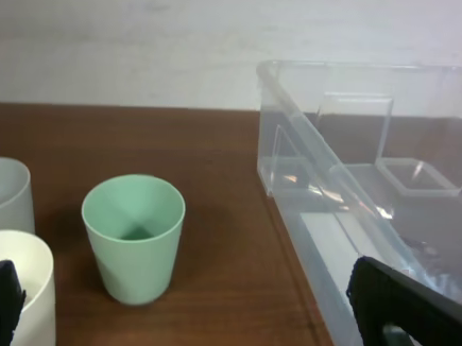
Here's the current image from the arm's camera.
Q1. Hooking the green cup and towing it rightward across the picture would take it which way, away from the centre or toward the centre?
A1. toward the centre

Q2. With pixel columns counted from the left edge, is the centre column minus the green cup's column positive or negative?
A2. positive

